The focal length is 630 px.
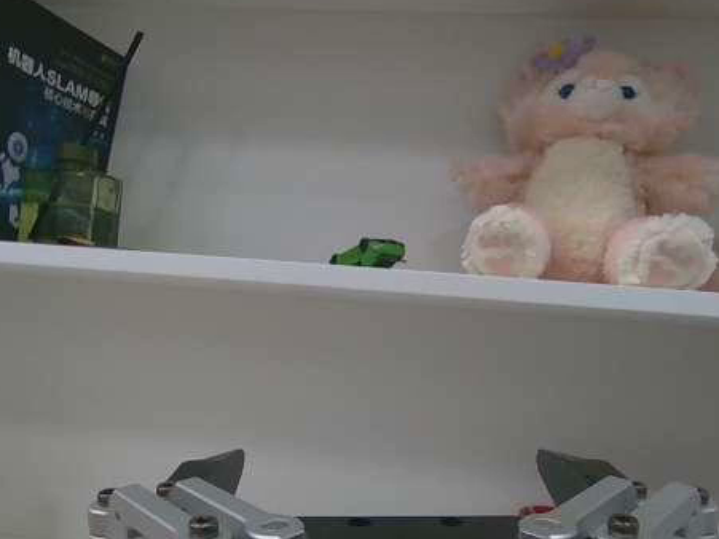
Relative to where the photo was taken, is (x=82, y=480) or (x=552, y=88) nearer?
(x=552, y=88)

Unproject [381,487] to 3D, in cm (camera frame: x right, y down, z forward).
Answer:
(2.6, 25.2, 70.7)

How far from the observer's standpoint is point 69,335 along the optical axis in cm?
76.9

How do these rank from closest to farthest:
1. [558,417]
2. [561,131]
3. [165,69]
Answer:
[561,131] → [558,417] → [165,69]

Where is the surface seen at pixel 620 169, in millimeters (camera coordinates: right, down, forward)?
(243, -92, 589)

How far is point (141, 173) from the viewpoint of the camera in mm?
780

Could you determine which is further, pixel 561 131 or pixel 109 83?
pixel 109 83

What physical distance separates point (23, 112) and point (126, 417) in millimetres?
361

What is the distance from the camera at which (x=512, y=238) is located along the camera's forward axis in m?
0.509

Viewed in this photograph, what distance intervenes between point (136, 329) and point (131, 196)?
164mm

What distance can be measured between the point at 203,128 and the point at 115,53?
13.7cm

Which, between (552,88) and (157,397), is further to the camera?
(157,397)

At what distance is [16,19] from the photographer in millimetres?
639

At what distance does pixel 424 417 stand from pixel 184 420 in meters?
0.289

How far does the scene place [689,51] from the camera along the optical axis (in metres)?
0.710

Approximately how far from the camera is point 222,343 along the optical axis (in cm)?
74.5

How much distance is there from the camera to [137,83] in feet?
2.595

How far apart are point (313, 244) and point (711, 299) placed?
427mm

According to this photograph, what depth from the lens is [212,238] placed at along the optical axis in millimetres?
759

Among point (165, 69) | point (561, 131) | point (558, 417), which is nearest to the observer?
point (561, 131)

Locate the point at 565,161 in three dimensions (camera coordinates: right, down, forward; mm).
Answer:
(194, -101, 600)

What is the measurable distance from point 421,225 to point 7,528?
2.094ft

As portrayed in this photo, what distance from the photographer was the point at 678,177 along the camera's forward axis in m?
0.574
